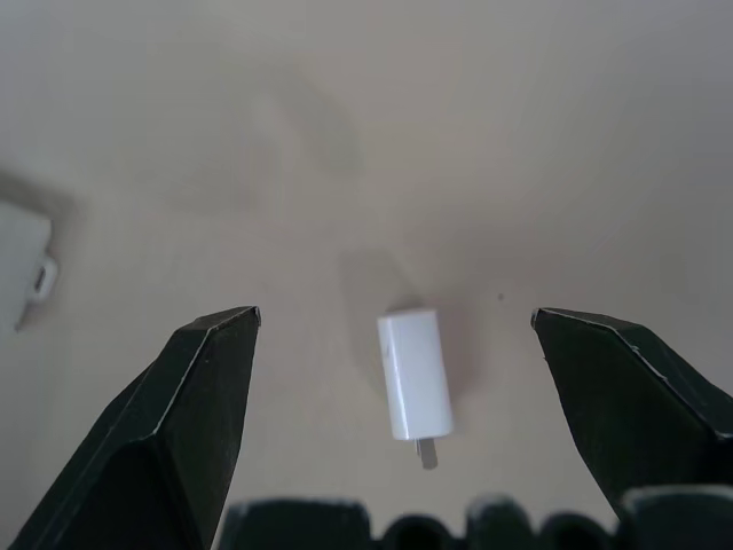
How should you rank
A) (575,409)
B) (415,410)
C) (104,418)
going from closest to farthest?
(104,418)
(575,409)
(415,410)

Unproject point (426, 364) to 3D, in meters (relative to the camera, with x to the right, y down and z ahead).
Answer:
(0.025, 0.035, 0.174)

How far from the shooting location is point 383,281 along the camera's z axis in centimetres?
20.5

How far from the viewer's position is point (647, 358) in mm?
68

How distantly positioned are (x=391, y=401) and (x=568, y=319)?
9.9 cm

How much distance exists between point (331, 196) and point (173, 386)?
0.155 meters

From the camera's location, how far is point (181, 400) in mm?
62

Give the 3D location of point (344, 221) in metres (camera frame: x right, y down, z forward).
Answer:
(-0.007, -0.024, 0.208)

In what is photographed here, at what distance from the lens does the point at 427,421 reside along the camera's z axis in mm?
171

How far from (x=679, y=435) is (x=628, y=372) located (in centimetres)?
1.1

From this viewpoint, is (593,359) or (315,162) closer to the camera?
(593,359)

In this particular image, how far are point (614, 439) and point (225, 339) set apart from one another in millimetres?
68

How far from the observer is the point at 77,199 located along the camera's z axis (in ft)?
0.694

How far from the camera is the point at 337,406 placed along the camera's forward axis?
196mm

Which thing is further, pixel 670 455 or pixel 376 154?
pixel 376 154

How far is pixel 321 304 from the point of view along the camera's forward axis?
205mm

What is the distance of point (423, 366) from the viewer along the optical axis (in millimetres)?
173

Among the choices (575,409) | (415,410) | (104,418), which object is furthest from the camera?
(415,410)

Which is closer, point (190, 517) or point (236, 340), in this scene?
point (190, 517)

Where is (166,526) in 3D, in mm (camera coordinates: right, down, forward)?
(-27, 35, 62)

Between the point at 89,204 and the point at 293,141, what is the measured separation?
0.101 m

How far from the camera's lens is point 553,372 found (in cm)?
9.6

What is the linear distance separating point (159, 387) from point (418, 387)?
0.405 ft
